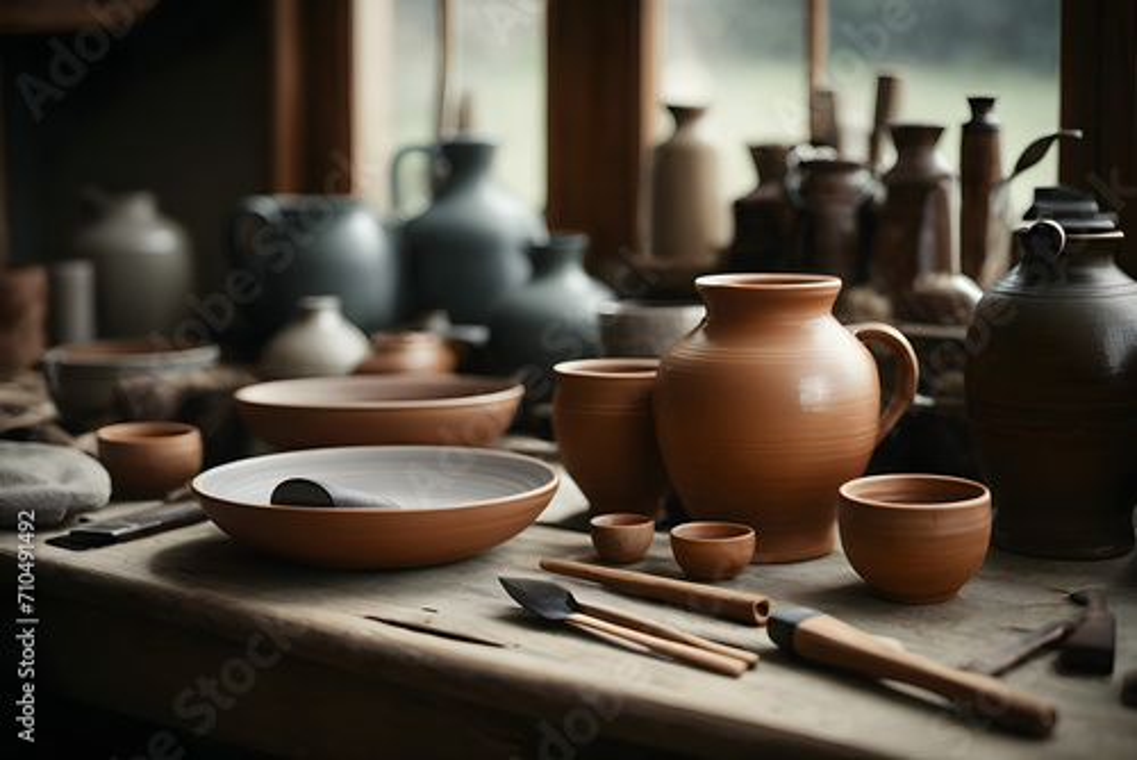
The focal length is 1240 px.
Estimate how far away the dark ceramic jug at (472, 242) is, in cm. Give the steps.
Opposite edges: (472, 138), (472, 324)
Physical size ≈ 29.3 cm
Size in the image = 324 − 138 = 186 px
Depth = focal length × physical size ÷ size in the image = 1240 × 29.3 ÷ 186 = 195.3 cm
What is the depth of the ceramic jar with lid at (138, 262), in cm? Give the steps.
Opposite edges: (131, 191), (131, 336)
Physical size ≈ 26.5 cm
Size in the image = 336 − 191 = 145 px
Depth = focal length × physical size ÷ size in the image = 1240 × 26.5 ÷ 145 = 226.6 cm
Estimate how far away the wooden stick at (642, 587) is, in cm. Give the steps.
Opposite edges: (539, 567), (770, 614)
Physical size ≈ 20.2 cm
Size in the image = √((770 − 539)² + (614 − 567)²) = 236 px
Depth = focal length × physical size ÷ size in the image = 1240 × 20.2 ÷ 236 = 106.1 cm
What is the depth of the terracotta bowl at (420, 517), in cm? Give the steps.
Opposite edges: (192, 487), (558, 487)
Physical size ≈ 34.0 cm
Size in the image = 558 − 192 = 366 px
Depth = focal length × physical size ÷ size in the image = 1240 × 34.0 ÷ 366 = 115.2 cm
